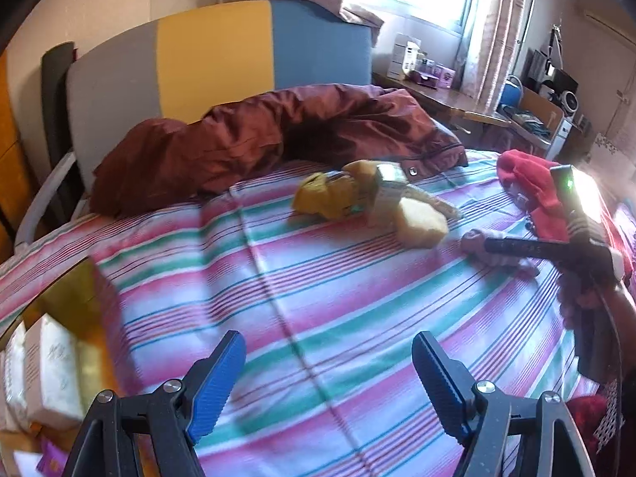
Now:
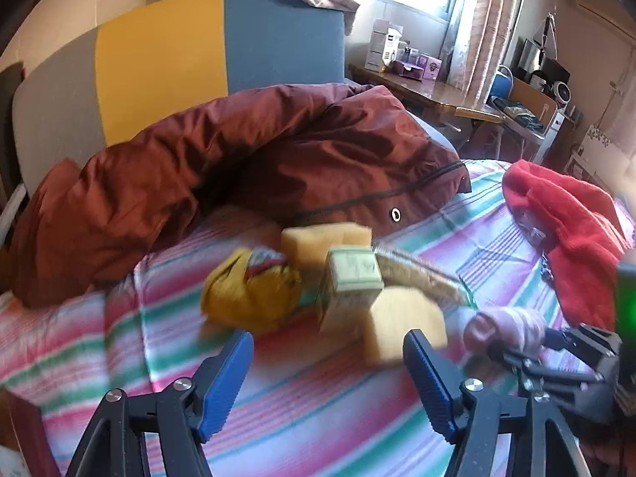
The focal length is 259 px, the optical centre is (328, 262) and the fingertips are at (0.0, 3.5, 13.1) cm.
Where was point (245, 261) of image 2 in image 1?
[324, 176]
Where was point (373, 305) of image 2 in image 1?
[403, 199]
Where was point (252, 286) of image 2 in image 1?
[331, 185]
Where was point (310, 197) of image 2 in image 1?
[359, 152]
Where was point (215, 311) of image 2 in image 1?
[303, 203]
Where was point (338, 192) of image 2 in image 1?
[376, 152]
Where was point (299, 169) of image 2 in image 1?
[351, 135]
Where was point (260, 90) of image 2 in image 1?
[324, 85]
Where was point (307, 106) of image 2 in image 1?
[356, 98]
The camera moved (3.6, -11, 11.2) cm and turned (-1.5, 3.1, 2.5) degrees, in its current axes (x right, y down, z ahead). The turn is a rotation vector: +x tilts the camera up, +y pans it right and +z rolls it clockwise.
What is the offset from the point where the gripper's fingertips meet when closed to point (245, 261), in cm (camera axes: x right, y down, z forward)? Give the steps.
In image 1: (324, 176)
Lens distortion: too large to triangulate
Depth: about 17.9 cm
Right of the camera: about -5.9 cm
Down from the camera: about -0.1 cm
From the fingertips = (right, down, depth) - fingertips = (-5.9, -0.1, 17.9) - (0.0, 3.5, 13.1) = (-5.9, -3.6, 4.8) cm
If I closed now, would that point be between the fingertips? no
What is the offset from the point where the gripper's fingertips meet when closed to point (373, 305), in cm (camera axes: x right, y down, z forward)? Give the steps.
In image 1: (403, 199)
Lens distortion: small
Corrected for the turn = (403, 199) rotated by (1.5, -3.1, -2.5) degrees = (386, 190)
Parallax in y = 190 - 305 = -115 px
Pixels from centre = 190 - 262 = -72 px
Depth = (focal length * move down - pixels from centre * move ahead) / parallax = (259 * (-11) - (-72) * 11.2) / (-115) = (-2849 - (-806.4)) / (-115) = -2042.6 / (-115) = 17.8 cm
Right of the camera = (x - centre x) * depth / focal length = (373 - 328) * 17.8 / 259 = 3.1 cm
Down from the camera = (y - centre y) * depth / focal length = (305 - 262) * 17.8 / 259 = 3.0 cm
From the fingertips = (right, down, depth) - fingertips = (3.1, 3.0, 17.8) - (0.0, 3.5, 13.1) = (3.1, -0.5, 4.7) cm
If I closed now, would that point be between the fingertips? no
